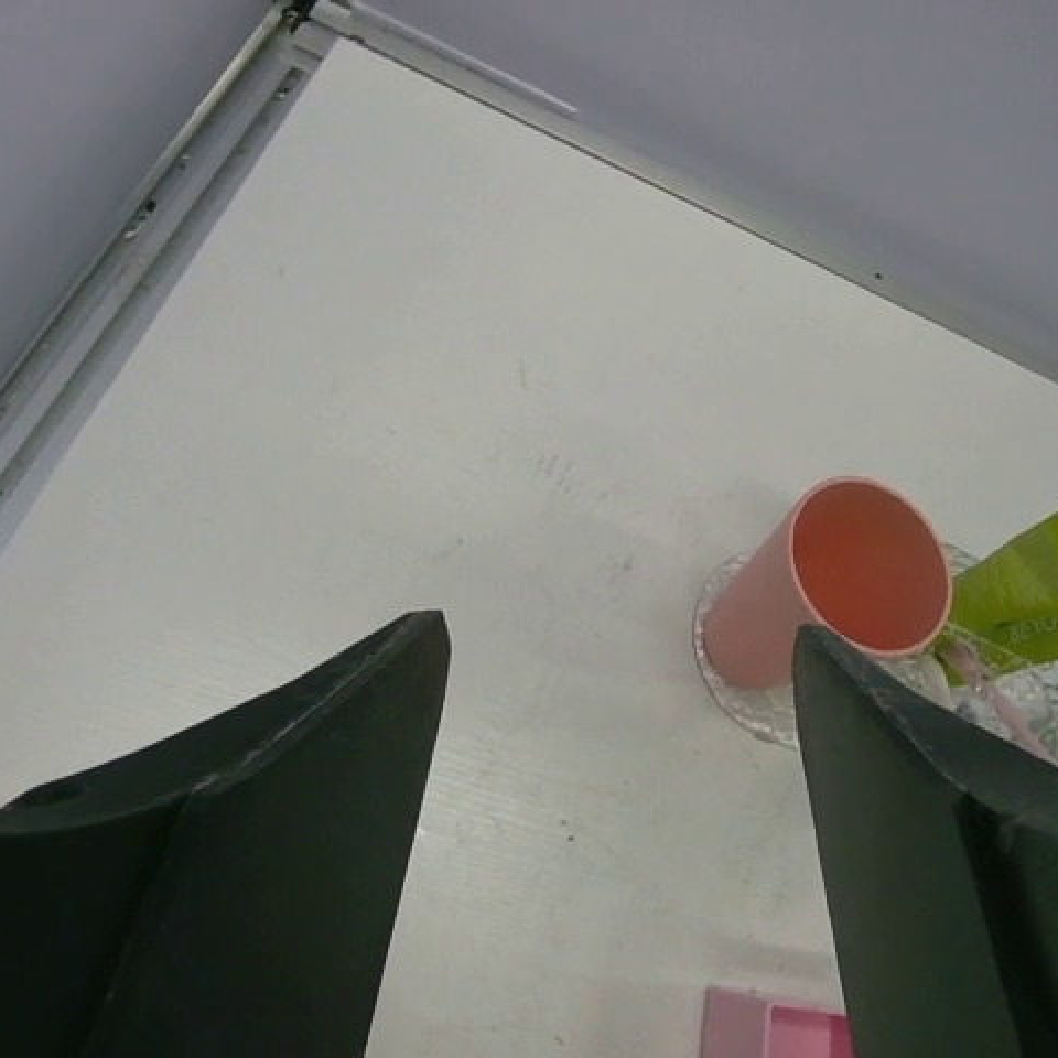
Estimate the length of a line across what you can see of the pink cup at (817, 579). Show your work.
True size ≈ 12.2 cm
Edge pixels: (714, 604), (941, 549)
Size in pixels = sqrt((941 - 714)^2 + (604 - 549)^2) = 234 px
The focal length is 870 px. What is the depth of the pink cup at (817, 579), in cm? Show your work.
Distance from the camera = focal length * true size / size in pixels = 870 * 12.2 / 234 = 45.4 cm
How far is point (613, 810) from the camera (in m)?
0.45
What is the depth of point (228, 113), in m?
0.54
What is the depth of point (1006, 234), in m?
0.63
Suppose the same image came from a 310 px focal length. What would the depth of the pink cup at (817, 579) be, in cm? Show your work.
Distance from the camera = focal length * true size / size in pixels = 310 * 12.2 / 234 = 16.2 cm
